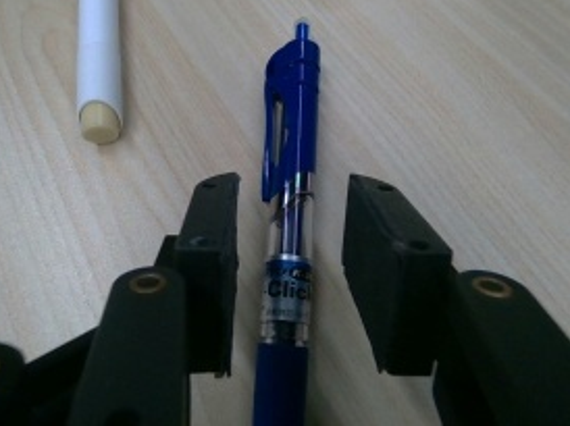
Input: Looking at a see-through print of this image from behind, is the blue pen at pixel <292, 67> to the left or right of the small eraser at pixel <98, 119>?
Options: left | right
Output: left
Input: Would a person facing the camera need to reach to their right to get the small eraser at pixel <98, 119>?
Options: no | yes
Output: yes
